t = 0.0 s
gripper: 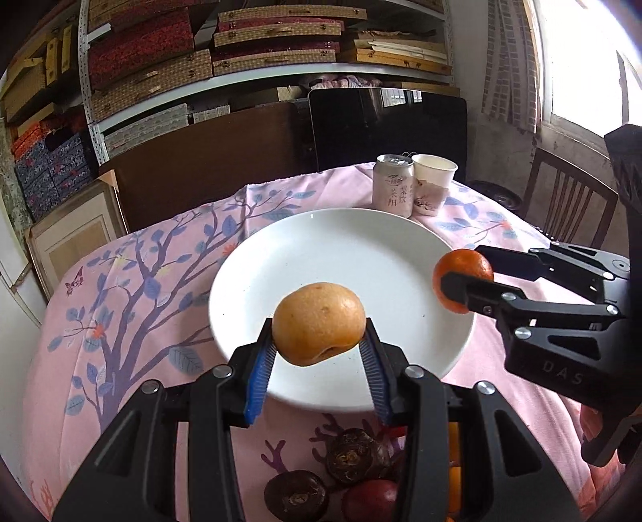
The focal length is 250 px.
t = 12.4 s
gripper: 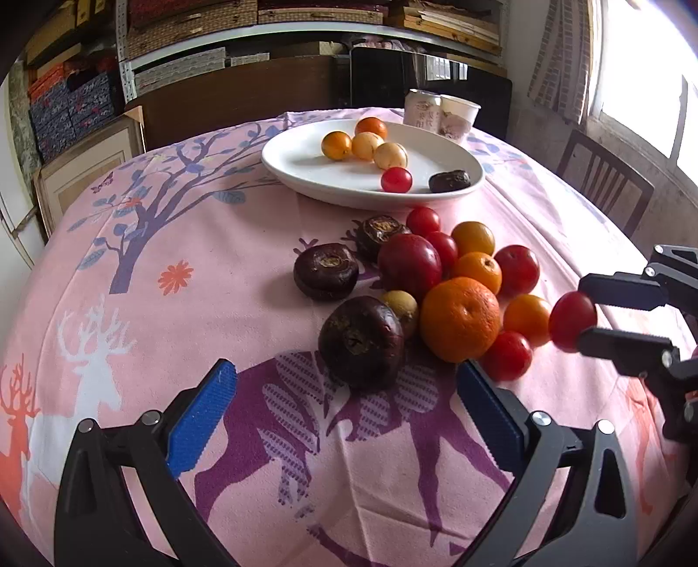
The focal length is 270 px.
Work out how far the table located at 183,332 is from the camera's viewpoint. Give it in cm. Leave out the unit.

15.1

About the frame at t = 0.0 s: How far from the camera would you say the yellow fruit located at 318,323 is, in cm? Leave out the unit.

9.2

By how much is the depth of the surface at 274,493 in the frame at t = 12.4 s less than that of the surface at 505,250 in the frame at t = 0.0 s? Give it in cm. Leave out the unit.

3.9

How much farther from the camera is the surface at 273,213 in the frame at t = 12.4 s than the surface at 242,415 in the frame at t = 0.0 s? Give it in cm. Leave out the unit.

17.1

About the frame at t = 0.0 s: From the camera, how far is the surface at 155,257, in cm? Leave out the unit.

33.4

